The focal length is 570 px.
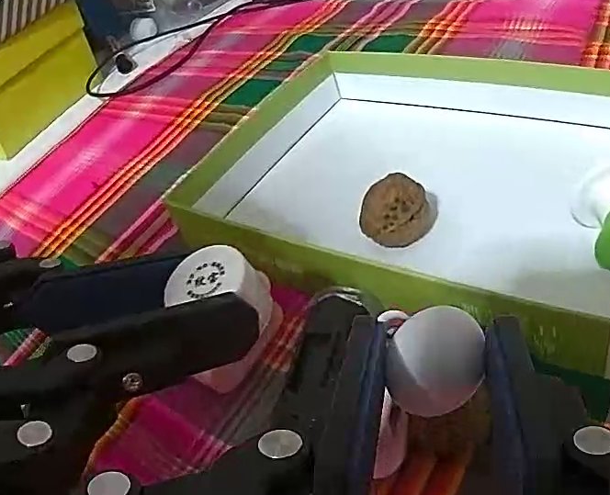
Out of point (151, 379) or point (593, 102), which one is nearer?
point (151, 379)

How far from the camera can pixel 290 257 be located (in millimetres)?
221

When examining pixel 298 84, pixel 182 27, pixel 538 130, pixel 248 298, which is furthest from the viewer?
pixel 182 27

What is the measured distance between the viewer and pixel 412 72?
11.81 inches

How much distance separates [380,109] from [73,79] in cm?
35.2

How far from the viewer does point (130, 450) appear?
21.0 cm

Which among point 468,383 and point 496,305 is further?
point 496,305

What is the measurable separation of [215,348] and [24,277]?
0.208ft

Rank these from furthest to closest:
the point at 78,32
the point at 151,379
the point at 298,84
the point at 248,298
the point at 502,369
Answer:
the point at 78,32, the point at 298,84, the point at 248,298, the point at 151,379, the point at 502,369

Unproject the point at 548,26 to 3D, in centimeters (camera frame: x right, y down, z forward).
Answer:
(16.9, -15.8, 35.2)

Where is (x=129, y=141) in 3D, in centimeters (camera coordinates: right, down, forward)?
(-13.5, -7.6, 40.8)

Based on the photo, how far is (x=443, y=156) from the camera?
27.5cm

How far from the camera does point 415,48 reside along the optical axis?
14.92 inches

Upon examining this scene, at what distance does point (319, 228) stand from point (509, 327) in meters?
0.16

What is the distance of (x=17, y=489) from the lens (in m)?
0.08

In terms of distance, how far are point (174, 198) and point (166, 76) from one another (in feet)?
0.85

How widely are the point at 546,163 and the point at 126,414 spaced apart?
222 millimetres

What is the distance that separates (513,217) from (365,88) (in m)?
0.14

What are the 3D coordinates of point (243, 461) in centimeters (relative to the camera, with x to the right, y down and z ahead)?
(-1.0, 3.1, 7.9)

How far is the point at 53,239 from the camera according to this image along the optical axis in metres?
0.34

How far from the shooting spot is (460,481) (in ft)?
0.53

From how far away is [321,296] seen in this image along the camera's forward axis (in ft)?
0.69

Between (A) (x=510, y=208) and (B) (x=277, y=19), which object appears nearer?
(A) (x=510, y=208)
